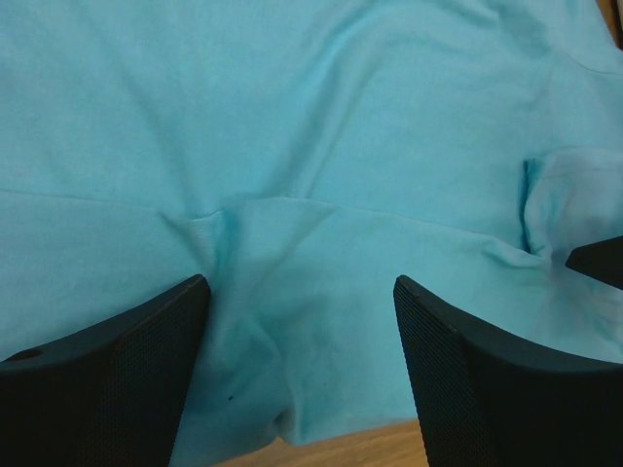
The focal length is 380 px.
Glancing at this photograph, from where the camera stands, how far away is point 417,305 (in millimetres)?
119

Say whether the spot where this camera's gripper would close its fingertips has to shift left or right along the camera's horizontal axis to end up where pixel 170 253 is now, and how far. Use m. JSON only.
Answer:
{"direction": "left", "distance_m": 0.048}

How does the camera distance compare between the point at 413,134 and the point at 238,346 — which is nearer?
the point at 238,346

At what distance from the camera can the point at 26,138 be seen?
0.129 metres

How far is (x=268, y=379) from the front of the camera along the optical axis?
0.155 meters

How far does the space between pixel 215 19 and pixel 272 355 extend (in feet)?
0.489

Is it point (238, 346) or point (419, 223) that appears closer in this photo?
point (238, 346)

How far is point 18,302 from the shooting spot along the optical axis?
122mm

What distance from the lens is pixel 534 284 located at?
25.6 centimetres

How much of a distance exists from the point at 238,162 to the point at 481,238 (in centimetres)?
15.3

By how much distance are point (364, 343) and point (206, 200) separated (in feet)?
0.324

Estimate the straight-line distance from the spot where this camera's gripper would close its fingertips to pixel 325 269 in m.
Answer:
0.031

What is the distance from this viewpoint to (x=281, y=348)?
0.533ft

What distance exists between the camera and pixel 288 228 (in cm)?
16.7

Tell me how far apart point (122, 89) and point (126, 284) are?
75mm

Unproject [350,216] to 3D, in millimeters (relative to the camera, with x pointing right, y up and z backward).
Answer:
(18, 11, -188)

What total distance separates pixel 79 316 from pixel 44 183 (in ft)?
0.155

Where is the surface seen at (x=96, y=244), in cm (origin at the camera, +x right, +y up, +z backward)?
(-7.7, -0.2, -13.5)

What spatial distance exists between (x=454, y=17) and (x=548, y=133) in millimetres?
119

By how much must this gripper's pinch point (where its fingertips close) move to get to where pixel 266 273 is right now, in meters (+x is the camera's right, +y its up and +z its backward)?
(-0.014, 0.004, -0.012)

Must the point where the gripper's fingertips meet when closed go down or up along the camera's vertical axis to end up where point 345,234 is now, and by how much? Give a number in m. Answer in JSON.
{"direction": "up", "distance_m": 0.020}

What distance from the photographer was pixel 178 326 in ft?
0.399

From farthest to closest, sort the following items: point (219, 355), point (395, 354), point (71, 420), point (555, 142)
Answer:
point (555, 142) → point (395, 354) → point (219, 355) → point (71, 420)

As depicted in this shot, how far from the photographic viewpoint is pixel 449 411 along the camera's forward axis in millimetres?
92

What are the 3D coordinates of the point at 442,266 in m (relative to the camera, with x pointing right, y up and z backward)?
(0.073, -0.016, -0.215)

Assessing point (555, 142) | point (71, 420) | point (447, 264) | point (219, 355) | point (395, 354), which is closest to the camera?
point (71, 420)

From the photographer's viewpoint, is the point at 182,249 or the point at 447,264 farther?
the point at 447,264
